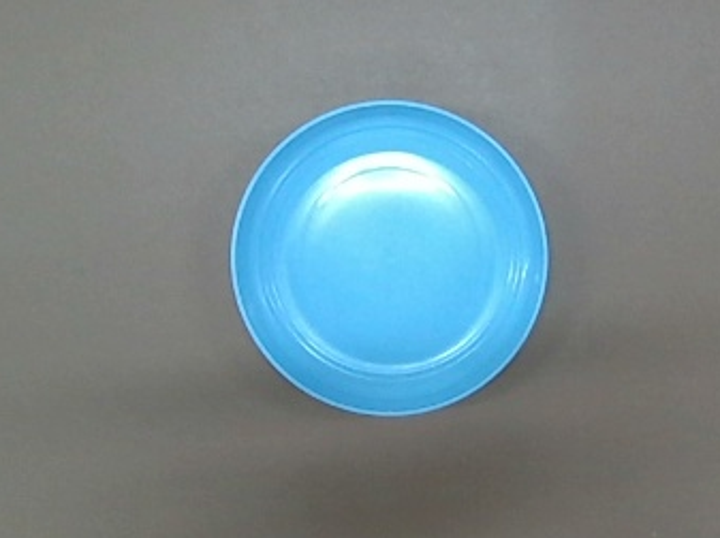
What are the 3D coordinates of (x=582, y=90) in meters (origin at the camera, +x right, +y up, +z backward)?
(0.143, 0.115, -0.524)

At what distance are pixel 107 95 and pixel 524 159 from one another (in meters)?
0.268

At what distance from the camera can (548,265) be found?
20.12 inches

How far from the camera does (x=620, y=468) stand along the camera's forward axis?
0.543 meters

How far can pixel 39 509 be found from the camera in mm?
566

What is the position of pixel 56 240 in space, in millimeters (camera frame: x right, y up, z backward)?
(-194, 18, -550)

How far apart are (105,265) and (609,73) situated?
0.348 metres

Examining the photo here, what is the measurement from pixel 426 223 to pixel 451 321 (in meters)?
0.066

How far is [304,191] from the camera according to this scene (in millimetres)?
532

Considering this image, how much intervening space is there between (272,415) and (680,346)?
0.901ft

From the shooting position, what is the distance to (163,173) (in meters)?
0.543

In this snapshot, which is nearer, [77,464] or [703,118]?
[703,118]

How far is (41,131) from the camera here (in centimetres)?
54.5

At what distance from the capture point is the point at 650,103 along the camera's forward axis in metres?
0.522

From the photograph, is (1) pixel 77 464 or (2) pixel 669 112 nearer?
(2) pixel 669 112

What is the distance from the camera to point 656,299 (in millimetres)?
533

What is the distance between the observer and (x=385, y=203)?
1.744ft

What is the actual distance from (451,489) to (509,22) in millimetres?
309

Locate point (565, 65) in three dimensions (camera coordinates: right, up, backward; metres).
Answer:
(0.132, 0.131, -0.523)

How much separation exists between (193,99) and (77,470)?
25.6cm

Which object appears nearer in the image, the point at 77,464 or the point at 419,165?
the point at 419,165
